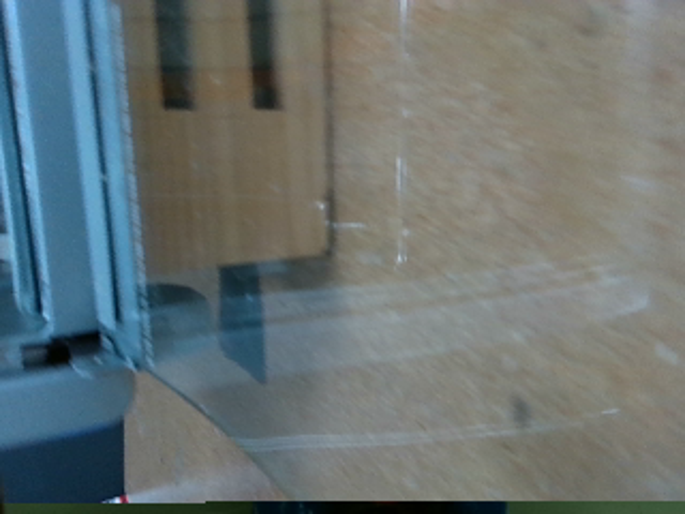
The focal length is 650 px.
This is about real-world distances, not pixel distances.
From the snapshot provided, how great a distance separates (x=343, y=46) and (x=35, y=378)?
121 millimetres

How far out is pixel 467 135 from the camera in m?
0.143

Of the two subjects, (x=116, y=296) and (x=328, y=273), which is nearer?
(x=116, y=296)

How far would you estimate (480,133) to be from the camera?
14.0cm

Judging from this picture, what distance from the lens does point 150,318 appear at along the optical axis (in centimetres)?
16.3

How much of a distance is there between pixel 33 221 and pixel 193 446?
286 millimetres

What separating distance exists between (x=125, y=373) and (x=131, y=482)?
59.5cm

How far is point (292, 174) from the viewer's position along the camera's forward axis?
19.6 cm

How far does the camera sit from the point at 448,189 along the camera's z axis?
5.99 inches

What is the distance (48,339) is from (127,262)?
1.40 inches

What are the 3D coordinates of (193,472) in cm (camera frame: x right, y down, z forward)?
(-10.5, 14.2, 43.3)

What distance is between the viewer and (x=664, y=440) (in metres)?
0.110

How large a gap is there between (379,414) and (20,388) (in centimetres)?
9.8

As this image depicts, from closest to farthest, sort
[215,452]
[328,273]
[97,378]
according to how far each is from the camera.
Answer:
[97,378] → [328,273] → [215,452]

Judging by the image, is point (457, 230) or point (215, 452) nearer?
point (457, 230)

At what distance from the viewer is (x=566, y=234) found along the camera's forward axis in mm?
122

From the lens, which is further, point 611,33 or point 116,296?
point 116,296

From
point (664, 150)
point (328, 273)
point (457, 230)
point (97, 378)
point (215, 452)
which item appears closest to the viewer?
point (664, 150)

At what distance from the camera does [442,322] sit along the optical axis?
0.161 meters

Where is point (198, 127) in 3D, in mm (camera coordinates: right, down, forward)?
(-42, -35, 177)

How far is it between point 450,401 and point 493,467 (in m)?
0.019

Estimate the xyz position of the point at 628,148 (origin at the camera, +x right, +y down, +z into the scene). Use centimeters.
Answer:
(4.5, -1.8, 10.8)

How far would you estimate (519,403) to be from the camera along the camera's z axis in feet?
0.460
